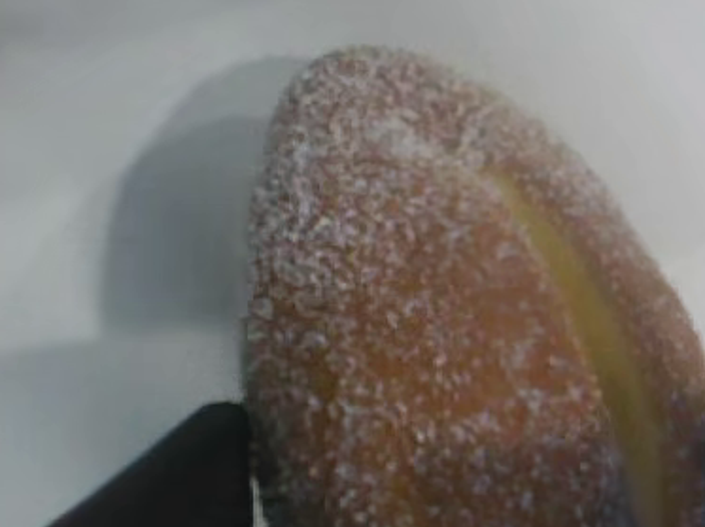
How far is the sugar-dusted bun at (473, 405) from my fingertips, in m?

0.025 m

